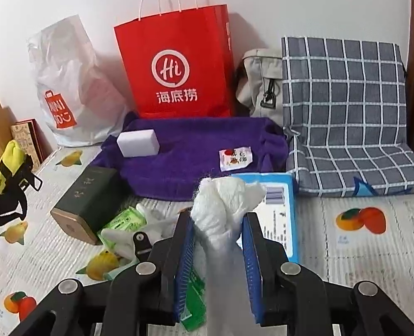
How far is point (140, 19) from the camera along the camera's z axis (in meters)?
0.458

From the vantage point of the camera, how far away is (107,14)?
1.840 feet

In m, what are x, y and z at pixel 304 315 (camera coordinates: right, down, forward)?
(0.025, 0.039, 0.055)

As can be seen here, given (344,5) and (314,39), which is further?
(344,5)

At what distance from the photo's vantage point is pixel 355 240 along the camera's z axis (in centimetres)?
30.7

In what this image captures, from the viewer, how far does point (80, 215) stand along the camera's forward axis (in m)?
0.347

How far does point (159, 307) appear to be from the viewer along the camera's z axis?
0.067 m

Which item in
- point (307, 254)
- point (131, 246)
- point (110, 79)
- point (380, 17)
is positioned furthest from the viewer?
point (110, 79)

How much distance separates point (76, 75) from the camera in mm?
481

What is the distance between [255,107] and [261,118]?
3.8cm

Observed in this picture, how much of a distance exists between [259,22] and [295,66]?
0.650ft

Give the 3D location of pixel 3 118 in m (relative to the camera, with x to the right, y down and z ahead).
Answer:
(-0.868, -0.196, 0.822)

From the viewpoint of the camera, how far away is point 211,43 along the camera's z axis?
465 mm

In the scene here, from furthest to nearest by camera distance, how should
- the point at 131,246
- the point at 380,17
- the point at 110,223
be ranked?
the point at 380,17 → the point at 110,223 → the point at 131,246

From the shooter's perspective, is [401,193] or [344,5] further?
[344,5]

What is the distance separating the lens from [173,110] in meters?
0.577

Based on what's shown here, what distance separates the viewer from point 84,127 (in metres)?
0.564

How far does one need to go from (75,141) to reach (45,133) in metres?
0.406

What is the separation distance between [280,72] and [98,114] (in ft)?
1.362

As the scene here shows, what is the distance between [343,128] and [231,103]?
0.249 metres

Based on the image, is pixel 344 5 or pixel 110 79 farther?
pixel 110 79

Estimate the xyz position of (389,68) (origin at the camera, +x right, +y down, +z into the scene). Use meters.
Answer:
(0.362, -0.193, 0.386)

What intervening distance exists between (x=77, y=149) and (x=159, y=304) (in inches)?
25.32
